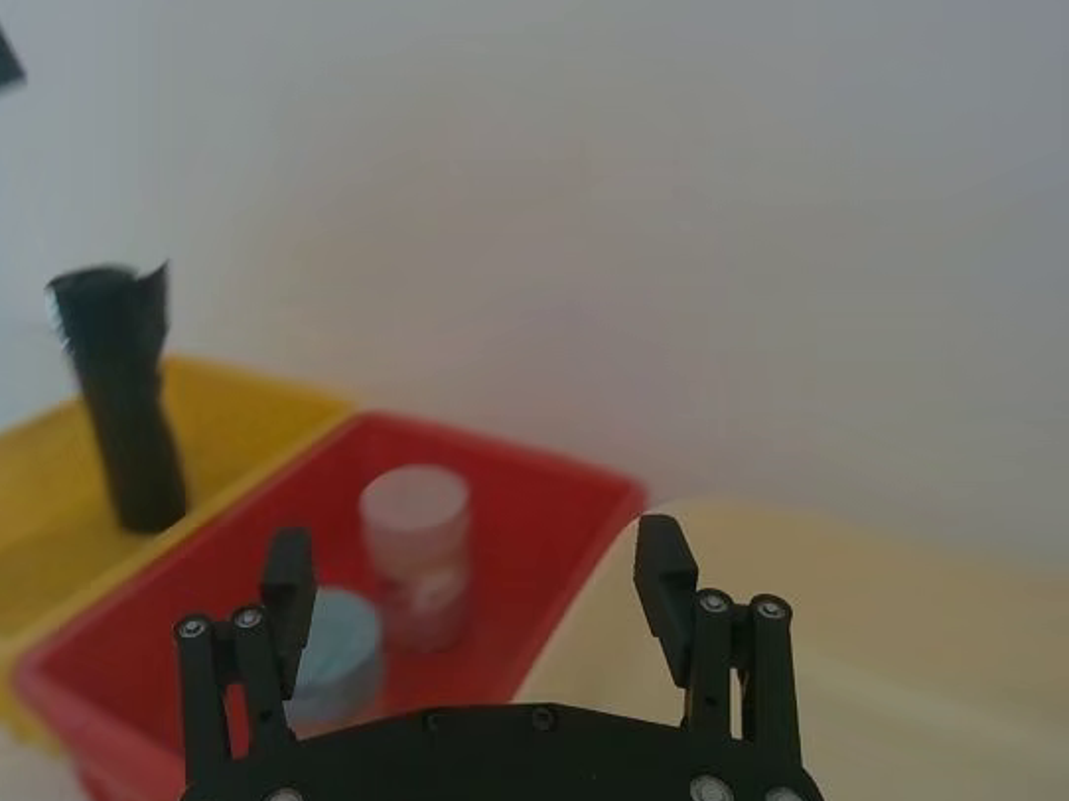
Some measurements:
The white-lidded jar @ x=413, y=508 — real length?
0.087 metres
Grasp planning: width of the white-lidded jar @ x=413, y=508?
0.045 metres
